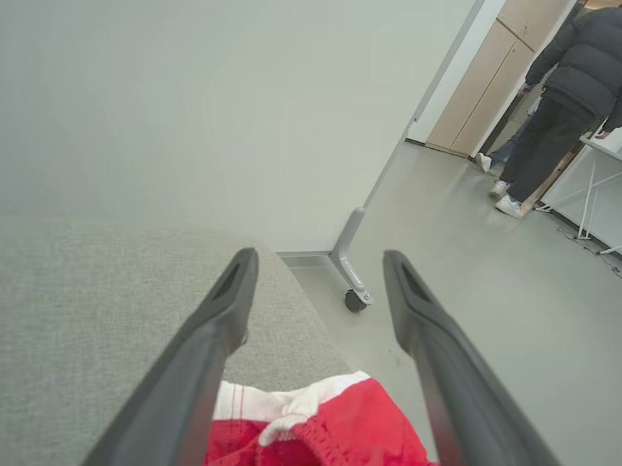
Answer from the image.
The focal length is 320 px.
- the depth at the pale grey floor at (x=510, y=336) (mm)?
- Depth: 1185 millimetres.
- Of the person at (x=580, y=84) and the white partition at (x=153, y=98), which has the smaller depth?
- Going with the white partition.
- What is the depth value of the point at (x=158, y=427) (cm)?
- Maybe 5.6 centimetres.
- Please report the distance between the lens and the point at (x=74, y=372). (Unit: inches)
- Its depth is about 7.3 inches.
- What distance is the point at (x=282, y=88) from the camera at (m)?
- Roughly 0.564 metres.
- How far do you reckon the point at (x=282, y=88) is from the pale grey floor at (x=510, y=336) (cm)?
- It comes to 120.0 centimetres.
